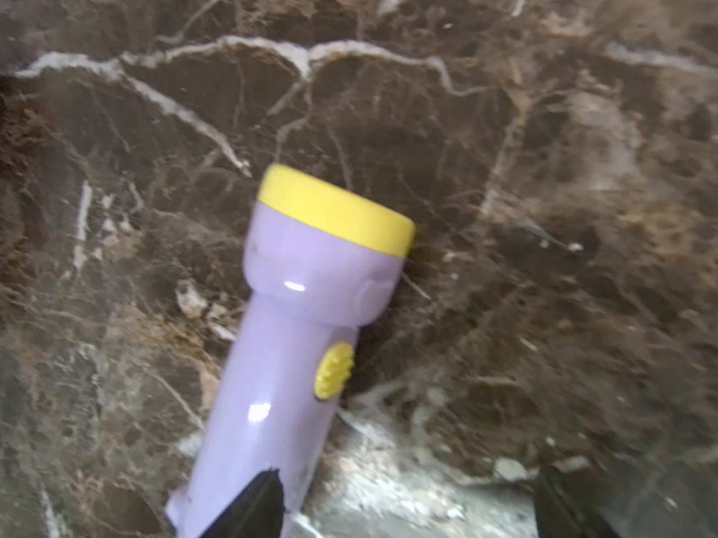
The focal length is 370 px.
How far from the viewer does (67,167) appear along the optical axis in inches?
7.85

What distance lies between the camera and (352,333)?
0.112m

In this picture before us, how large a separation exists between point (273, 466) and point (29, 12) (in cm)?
24.9

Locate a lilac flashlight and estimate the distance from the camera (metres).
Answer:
(293, 351), 0.105 metres

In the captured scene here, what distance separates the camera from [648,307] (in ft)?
0.329

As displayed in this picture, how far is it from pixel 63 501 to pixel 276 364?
0.531ft

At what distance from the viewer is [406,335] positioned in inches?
5.09

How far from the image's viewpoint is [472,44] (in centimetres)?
12.5

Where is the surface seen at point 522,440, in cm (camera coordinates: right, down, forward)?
(5.3, 5.2, 11.2)

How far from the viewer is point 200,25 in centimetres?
17.2

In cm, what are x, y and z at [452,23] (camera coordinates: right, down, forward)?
(3.4, -8.0, 12.8)

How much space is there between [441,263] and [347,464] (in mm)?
77

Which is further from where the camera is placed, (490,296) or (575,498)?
(490,296)

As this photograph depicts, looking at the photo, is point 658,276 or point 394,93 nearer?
point 658,276

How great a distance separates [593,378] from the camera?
105 mm

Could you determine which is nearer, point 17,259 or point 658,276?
point 658,276

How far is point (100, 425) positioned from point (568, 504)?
7.72 inches

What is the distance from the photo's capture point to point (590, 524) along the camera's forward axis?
0.220ft
